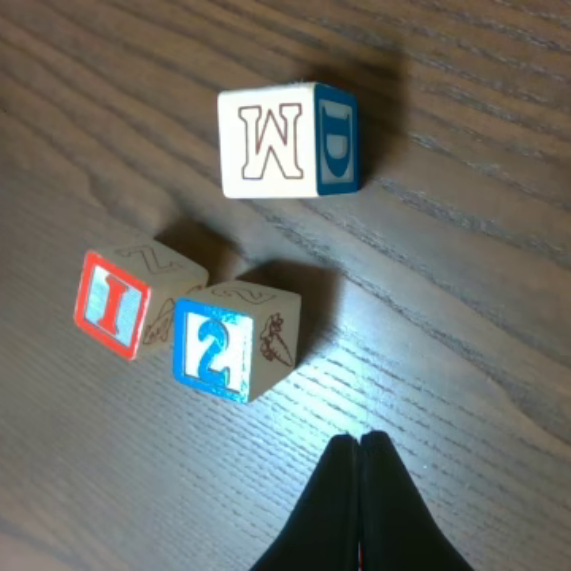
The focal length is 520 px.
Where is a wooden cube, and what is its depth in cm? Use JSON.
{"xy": [238, 318], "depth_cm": 15.4}
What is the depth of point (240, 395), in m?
0.160
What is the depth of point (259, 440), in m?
0.198
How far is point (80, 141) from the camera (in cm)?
20.4
